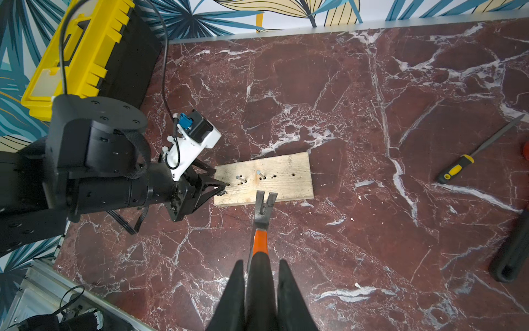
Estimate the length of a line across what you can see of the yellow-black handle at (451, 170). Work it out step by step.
Physical size ≈ 6.5 cm
Edges: (438, 181), (471, 156)
Size in pixels = √((471 - 438)² + (181 - 156)²) = 41 px
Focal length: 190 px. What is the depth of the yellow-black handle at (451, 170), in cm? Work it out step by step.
Distance from the camera = focal length · physical size / size in pixels = 190 · 6.5 / 41 = 30.1 cm
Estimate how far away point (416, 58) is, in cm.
38.6
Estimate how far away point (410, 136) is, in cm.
35.3
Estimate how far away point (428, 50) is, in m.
0.384
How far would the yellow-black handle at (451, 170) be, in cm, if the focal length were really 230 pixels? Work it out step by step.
Distance from the camera = focal length · physical size / size in pixels = 230 · 6.5 / 41 = 36.5 cm
